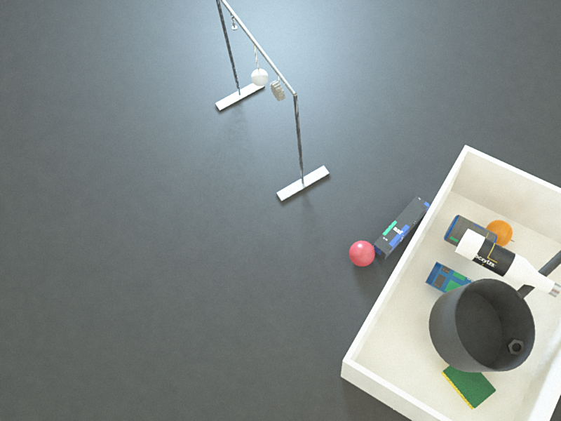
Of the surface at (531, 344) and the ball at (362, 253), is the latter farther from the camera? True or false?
True
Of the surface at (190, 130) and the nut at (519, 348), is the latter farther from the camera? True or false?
False
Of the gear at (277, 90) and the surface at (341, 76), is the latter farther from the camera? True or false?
True
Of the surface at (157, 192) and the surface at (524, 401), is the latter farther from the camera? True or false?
False
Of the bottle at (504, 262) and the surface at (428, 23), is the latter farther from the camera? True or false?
True
